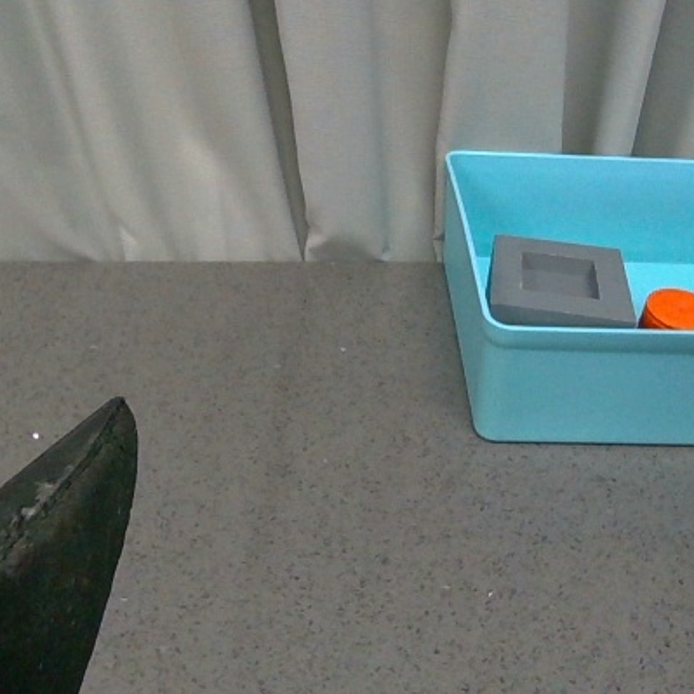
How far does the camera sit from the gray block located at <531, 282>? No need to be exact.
Somewhere near 470 millimetres.
